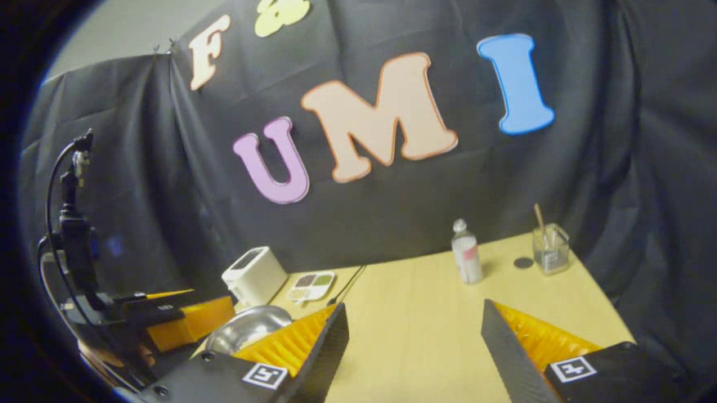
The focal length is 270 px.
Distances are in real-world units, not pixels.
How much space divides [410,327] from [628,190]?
2.738 feet

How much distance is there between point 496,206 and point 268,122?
2.489 ft

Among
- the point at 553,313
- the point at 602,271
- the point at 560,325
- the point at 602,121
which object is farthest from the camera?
the point at 602,271

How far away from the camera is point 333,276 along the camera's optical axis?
2.828 feet

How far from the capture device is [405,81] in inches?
24.40

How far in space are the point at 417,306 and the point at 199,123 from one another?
1035 millimetres

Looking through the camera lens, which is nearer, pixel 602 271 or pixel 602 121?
pixel 602 121

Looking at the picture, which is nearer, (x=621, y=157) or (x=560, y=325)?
(x=560, y=325)

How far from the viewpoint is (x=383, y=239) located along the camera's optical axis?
824 millimetres

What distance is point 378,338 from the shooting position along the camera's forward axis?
0.523 metres

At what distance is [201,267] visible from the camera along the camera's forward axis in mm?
977

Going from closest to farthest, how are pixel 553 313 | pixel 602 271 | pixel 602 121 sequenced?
pixel 553 313, pixel 602 121, pixel 602 271

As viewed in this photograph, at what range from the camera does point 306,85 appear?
70.2 cm

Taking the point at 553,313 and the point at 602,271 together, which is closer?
the point at 553,313

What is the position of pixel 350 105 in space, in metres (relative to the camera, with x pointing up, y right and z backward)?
(0.298, -0.032, -0.684)

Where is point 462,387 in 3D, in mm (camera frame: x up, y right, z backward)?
(-362, 152, -311)

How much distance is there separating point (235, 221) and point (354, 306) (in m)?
0.615

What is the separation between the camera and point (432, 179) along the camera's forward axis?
70.6cm

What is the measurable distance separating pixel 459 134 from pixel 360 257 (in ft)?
1.801

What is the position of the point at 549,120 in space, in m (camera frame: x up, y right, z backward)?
(0.256, 0.505, -0.539)

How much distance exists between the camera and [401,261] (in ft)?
2.725

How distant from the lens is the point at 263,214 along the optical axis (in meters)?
0.917

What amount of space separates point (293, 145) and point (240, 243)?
54.0 centimetres
